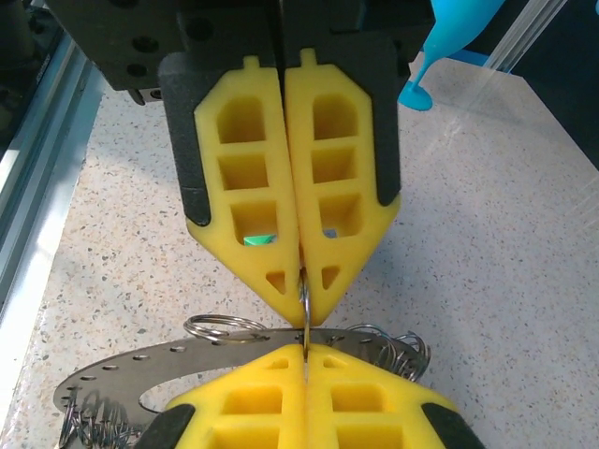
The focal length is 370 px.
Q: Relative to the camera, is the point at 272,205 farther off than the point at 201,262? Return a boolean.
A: false
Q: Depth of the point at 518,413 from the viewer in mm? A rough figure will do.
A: 284mm
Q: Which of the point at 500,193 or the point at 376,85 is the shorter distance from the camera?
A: the point at 376,85
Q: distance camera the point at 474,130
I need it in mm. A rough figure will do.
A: 532mm
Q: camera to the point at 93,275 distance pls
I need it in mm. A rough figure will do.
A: 252mm
